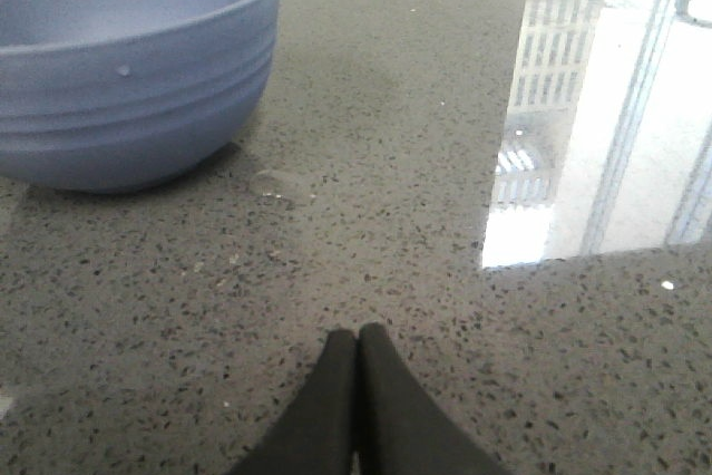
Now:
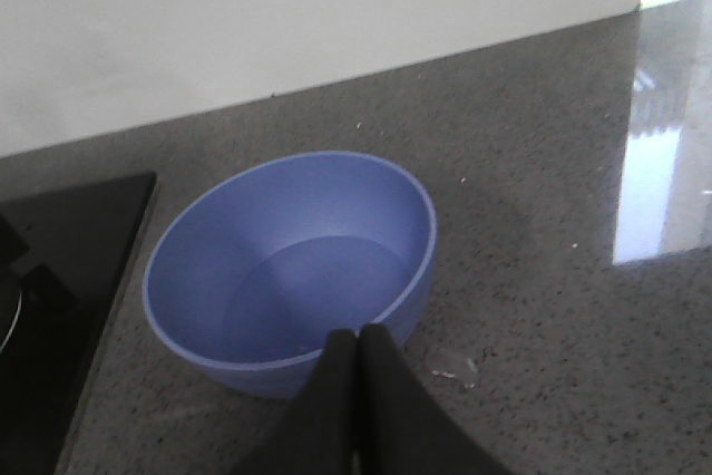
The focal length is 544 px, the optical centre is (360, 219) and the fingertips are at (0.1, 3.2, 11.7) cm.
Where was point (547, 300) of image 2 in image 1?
[405, 141]
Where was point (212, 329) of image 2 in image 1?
out of view
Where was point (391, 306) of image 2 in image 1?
[194, 18]
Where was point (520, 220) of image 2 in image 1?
[389, 84]
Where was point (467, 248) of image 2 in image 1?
[326, 101]
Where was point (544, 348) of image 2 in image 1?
[394, 176]
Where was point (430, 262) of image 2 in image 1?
out of view
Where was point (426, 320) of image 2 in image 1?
[262, 152]
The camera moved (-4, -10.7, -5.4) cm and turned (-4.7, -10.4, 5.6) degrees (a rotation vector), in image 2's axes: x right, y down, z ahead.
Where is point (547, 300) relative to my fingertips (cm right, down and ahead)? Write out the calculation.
Match in image 1: (405, 141)
Lens distortion: small
Without the rotation = (405, 141) rotated by (4.7, 10.4, -5.6) degrees = (498, 82)
Disparity in y = 82 - 300 = -218 px
Pixels from centre = 82 - 219 = -137 px
Depth = (focal length * move down - pixels from centre * move ahead) / disparity = (544 * (-10.7) - (-137) * (-5.4)) / (-218) = (-5820.8 - 739.8) / (-218) = -6560.6 / (-218) = 30.1 cm
Right of the camera = (x - centre x) * depth / focal length = (547 - 360) * 30.1 / 544 = 10.3 cm
Down from the camera = (y - centre y) * depth / focal length = (300 - 219) * 30.1 / 544 = 4.5 cm
Offset = (right, down, depth) - fingertips = (10.3, 4.5, 30.1) - (0.1, 3.2, 11.7) = (10.2, 1.3, 18.4) cm
Would the fingertips close on that exact spot? no
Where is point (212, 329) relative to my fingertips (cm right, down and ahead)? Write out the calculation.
Match in image 1: out of view, so can't triangulate
Depth by eye ≈ 30.5 cm
Right of the camera = (x - centre x) * depth / focal length = (212 - 360) * 30.5 / 544 = -8.3 cm
Down from the camera = (y - centre y) * depth / focal length = (329 - 219) * 30.5 / 544 = 6.2 cm
Offset = (right, down, depth) - fingertips = (-8.3, 6.2, 30.5) - (0.1, 3.2, 11.7) = (-8.4, 3.0, 18.8) cm
Would the fingertips close on that exact spot? no
